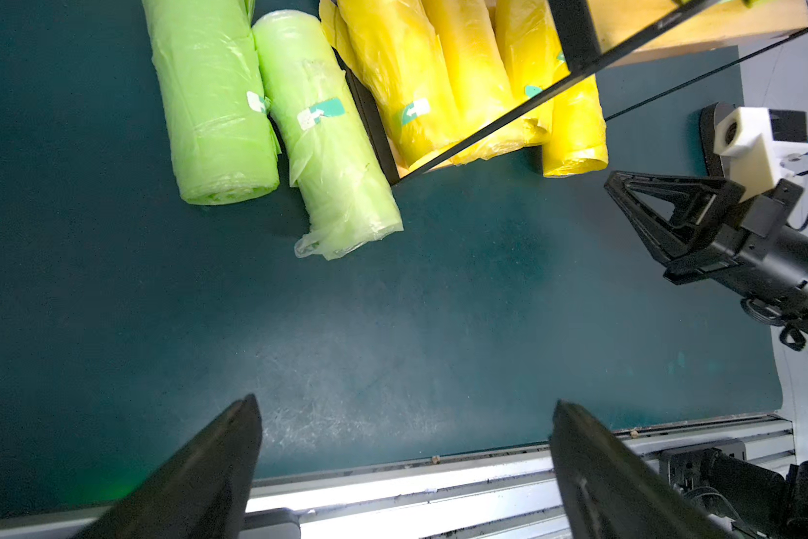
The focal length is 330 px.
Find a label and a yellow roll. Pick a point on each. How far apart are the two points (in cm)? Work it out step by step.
Label: pixel (329, 107), depth ≈ 19.5 cm
Yellow roll: pixel (400, 69), depth ≈ 20.8 cm
Offset in the image plane ≈ 5.0 cm
Depth offset = 20.8 − 19.5 = 1.3 cm
Total distance = √(offset in the image plane² + depth offset²) = √(5.0² + 1.3²) = 5.2 cm
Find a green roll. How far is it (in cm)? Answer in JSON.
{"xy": [335, 173], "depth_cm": 19.4}
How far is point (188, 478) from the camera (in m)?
0.065
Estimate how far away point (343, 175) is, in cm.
19.4
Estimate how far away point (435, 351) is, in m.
0.265
